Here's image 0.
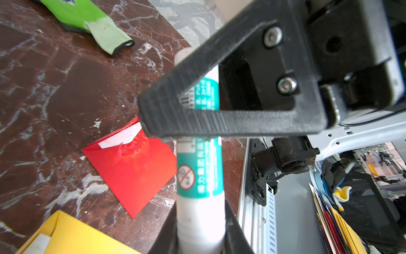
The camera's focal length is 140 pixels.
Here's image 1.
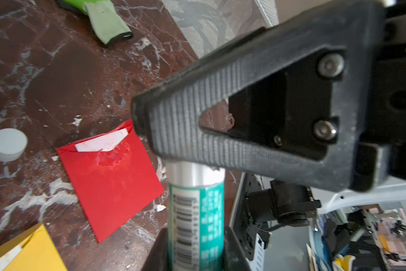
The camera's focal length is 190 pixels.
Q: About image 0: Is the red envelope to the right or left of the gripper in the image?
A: Left.
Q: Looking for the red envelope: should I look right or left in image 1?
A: Left.
